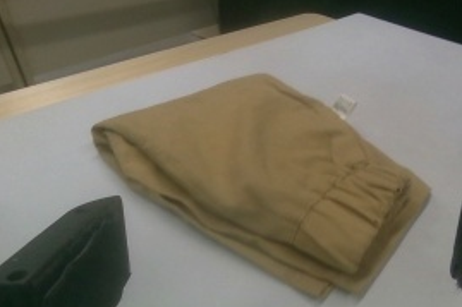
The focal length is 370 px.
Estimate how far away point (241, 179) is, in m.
0.24
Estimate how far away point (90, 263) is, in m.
0.08
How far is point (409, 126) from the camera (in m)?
0.35
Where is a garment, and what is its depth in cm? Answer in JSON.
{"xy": [265, 174], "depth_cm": 24.2}
